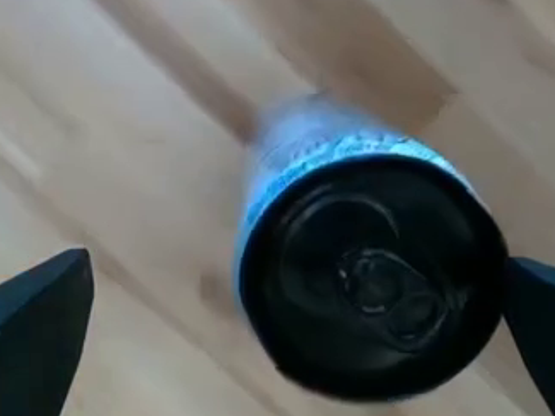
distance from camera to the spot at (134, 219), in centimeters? 27.3 cm
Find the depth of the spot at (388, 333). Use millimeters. 106 mm
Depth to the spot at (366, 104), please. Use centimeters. 25.2 cm
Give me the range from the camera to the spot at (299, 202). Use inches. 4.0 in
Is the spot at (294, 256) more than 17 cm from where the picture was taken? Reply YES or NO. NO
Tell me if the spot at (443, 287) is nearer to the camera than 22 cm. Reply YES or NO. YES
